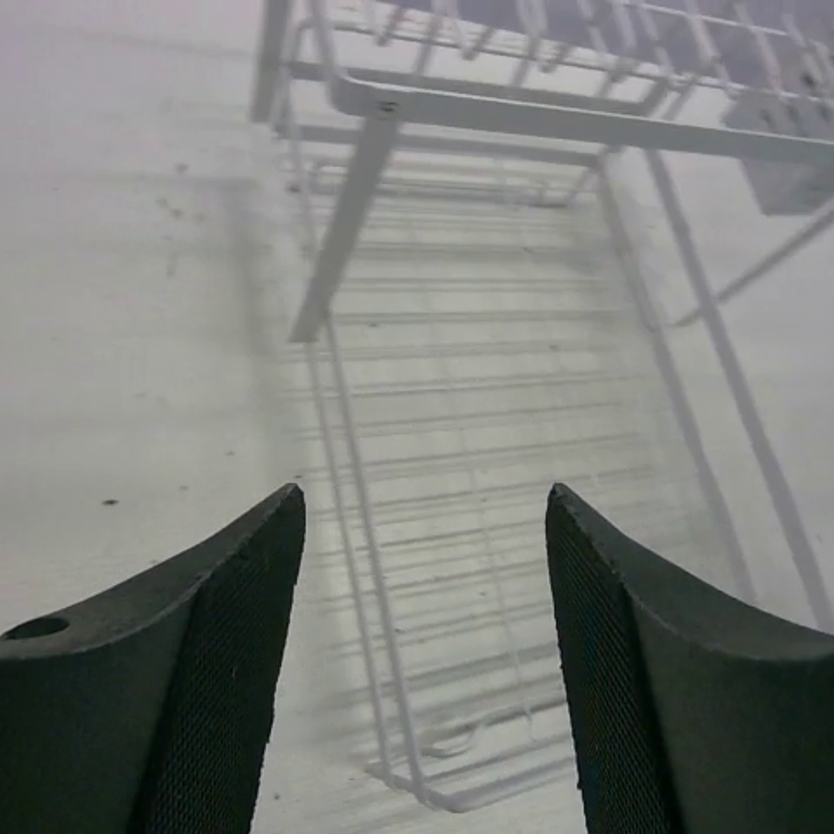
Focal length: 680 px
### Tell me how far into the scene the dish rack near (x=485, y=360) sits, measured from the camera. Answer in inches. Digits only.
19.6

### Say whether the arm needs to shift left or right to align with the dish rack near (x=485, y=360).
right

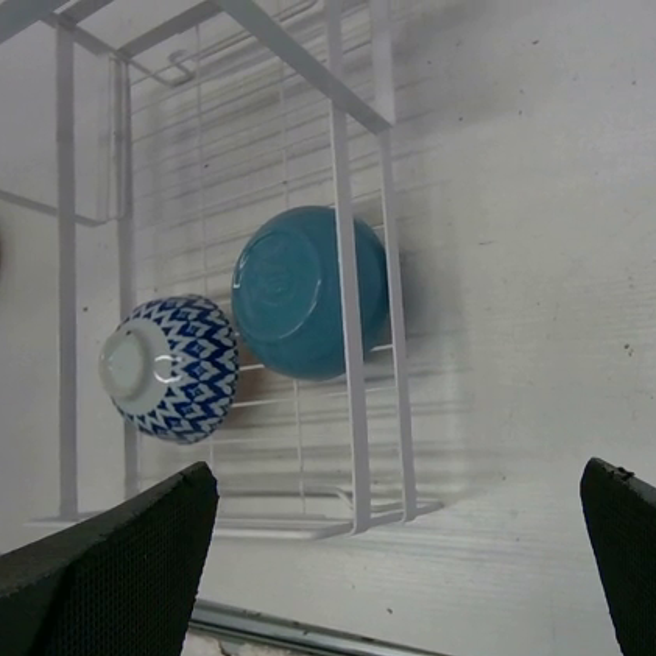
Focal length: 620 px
### Tell me how far into the scene the teal bowl near (x=287, y=276) sits, measured from the camera. Answer in inches. Digits only.
14.4

### Say whether the arm needs to shift left or right to align with the patterned bowl near (x=169, y=365).
left

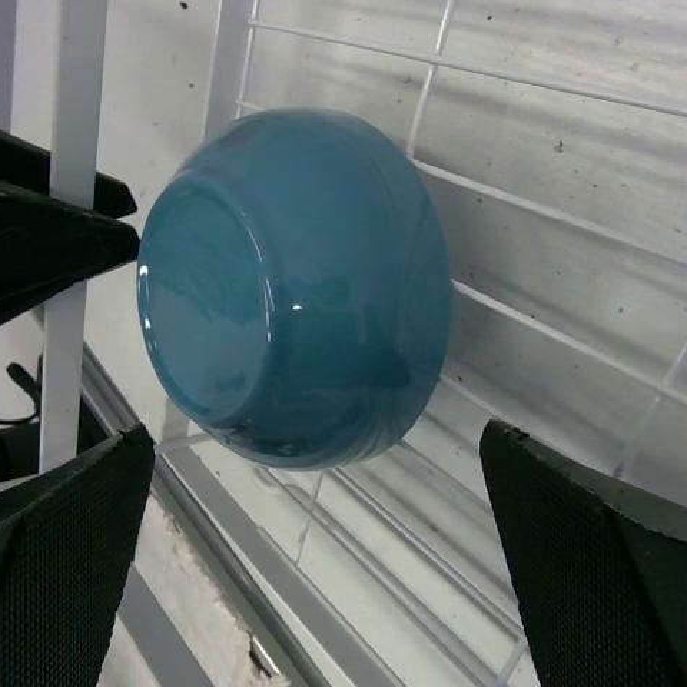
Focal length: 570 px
### Tell me how far into the scene the dish rack near (x=587, y=142) sits, measured from the camera. Answer in inches. Digits only.
6.3

### Say whether the arm needs to shift left or right to align with the dish rack near (x=587, y=142).
right

